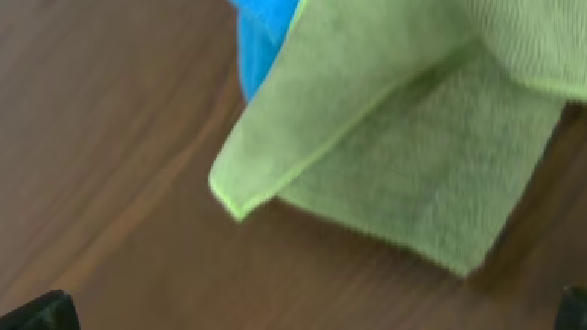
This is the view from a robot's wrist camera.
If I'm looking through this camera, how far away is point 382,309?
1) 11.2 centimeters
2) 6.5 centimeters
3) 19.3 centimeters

3)

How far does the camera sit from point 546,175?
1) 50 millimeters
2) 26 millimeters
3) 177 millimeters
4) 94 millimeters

3)

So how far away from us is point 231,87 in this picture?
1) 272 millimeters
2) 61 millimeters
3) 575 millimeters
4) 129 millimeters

1)

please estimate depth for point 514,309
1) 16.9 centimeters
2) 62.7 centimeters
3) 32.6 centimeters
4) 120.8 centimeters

1)

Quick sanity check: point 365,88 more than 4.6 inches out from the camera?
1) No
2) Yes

2)

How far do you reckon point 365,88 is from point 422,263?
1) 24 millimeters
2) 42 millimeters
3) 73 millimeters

3)

